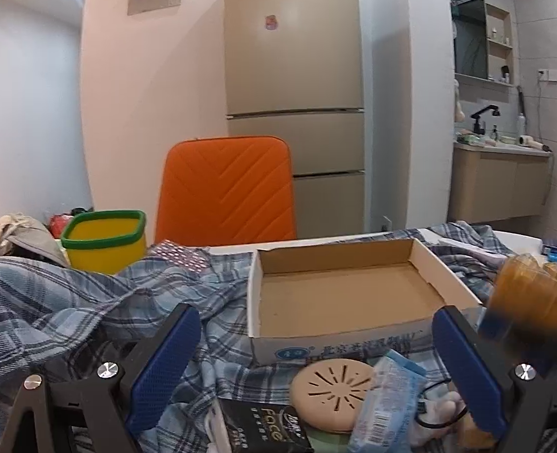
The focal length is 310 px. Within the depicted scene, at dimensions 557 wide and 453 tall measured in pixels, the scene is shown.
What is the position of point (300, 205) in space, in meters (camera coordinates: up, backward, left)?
(0.081, -1.194, -0.085)

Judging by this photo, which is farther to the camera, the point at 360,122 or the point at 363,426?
the point at 360,122

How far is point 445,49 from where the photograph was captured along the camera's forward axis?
1058 millimetres

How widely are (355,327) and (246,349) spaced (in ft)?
0.398

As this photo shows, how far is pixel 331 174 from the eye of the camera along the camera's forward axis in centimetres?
116.4

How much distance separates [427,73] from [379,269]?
1.116m

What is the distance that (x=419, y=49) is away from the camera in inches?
41.75

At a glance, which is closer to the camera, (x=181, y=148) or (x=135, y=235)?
(x=135, y=235)

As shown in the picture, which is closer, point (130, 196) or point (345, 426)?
point (345, 426)

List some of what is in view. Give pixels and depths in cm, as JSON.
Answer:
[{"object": "cardboard box", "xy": [345, 288], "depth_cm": 39.1}, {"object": "round beige slotted disc", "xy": [332, 392], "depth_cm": 21.5}, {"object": "pale blue wrapped pack", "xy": [382, 407], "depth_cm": 16.6}, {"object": "beige refrigerator", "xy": [293, 55], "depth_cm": 98.7}, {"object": "yellow green-rimmed bin", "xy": [105, 241], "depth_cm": 37.9}, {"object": "bathroom vanity", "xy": [498, 184], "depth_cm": 129.6}]

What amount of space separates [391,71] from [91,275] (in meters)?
1.490

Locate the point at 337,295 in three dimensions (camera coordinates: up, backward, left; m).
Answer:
(-0.089, -0.380, -0.075)

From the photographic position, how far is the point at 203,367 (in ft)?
0.804

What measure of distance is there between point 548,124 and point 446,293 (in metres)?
2.005

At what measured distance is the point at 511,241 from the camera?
18.40 inches

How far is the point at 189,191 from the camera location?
744 millimetres

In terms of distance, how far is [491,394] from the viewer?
5.7cm

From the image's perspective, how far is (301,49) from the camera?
0.980 m
